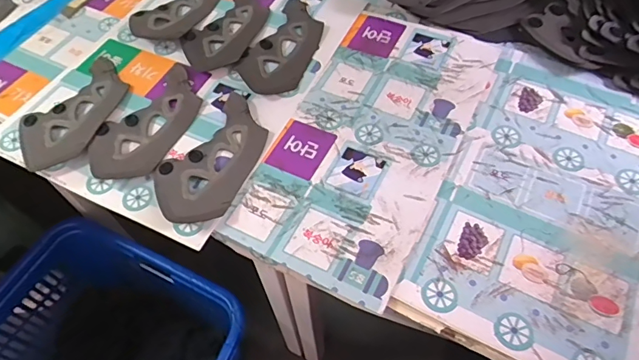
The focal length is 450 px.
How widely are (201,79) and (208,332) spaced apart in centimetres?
68.7

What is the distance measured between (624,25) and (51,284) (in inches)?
50.43

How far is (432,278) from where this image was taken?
0.528 meters

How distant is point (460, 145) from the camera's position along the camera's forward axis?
2.105ft

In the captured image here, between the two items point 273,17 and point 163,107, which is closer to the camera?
point 163,107

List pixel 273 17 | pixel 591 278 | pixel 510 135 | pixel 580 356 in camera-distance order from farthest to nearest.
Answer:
pixel 273 17 > pixel 510 135 > pixel 591 278 > pixel 580 356

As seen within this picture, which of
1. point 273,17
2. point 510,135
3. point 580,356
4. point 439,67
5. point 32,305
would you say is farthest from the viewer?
point 32,305

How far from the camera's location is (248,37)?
2.524 feet

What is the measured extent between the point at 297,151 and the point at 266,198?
3.43 inches

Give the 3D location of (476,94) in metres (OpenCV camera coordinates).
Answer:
(0.242, -0.132, 0.694)

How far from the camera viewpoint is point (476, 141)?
649 mm

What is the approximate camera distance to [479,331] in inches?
19.46

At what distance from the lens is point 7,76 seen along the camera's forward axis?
0.745 m

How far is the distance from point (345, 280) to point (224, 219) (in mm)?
171

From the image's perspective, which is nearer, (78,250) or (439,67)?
(439,67)

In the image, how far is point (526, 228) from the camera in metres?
0.568

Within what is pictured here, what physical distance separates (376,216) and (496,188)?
172 millimetres

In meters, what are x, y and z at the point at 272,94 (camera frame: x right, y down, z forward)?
(-0.074, -0.134, 0.706)

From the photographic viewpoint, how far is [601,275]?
53.5 cm

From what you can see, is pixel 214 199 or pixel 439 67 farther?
pixel 439 67

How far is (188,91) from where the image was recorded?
27.70 inches

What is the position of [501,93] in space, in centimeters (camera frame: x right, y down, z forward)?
(28.4, -13.4, 70.1)

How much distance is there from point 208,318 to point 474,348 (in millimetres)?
767
